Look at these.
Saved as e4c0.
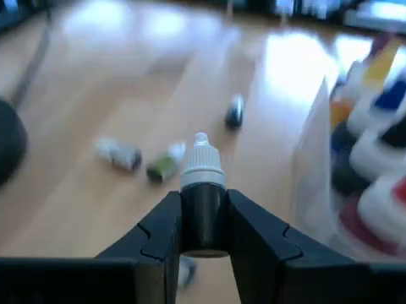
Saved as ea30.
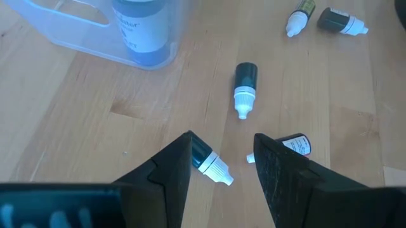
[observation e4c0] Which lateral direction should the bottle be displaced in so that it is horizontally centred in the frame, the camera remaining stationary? Right.
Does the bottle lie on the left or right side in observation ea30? Right.
